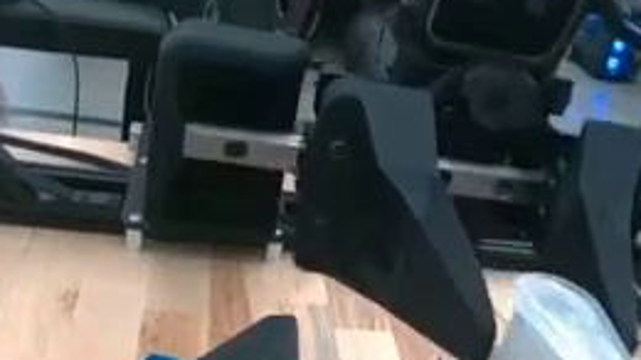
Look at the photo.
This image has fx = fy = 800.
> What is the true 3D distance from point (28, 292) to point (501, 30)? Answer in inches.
17.0 in
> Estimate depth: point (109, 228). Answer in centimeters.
It's roughly 66.0 cm from the lens.
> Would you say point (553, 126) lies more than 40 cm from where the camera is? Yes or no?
no
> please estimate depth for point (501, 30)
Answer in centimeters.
24.9 cm from the camera.
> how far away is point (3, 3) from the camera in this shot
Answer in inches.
Estimated at 38.4 in.
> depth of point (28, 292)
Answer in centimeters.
Approximately 57.5 cm.
